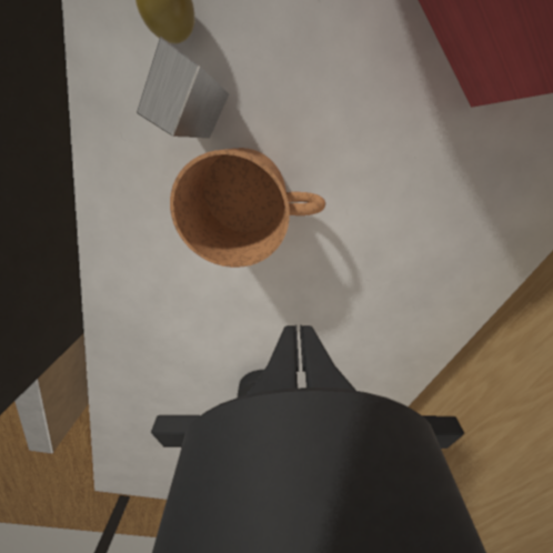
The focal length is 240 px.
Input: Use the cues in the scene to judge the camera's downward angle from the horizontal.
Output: 60°
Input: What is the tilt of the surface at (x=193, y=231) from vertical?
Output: 0°
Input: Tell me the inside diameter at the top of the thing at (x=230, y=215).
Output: 8cm
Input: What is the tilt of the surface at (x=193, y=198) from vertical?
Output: 0°
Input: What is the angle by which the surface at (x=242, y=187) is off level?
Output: 0°
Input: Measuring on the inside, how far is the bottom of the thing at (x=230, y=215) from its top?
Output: 8cm
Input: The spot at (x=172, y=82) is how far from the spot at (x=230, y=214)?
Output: 13cm
